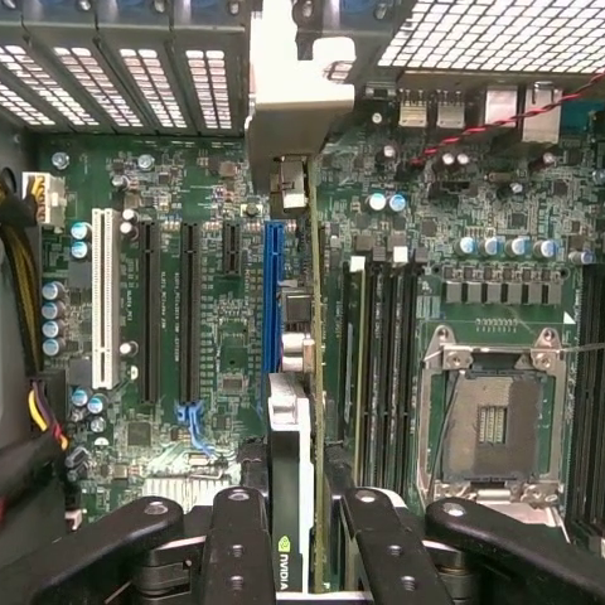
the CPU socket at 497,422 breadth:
3.1 inches
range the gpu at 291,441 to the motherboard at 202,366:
5.0 inches
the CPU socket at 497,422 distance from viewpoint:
10.1 inches
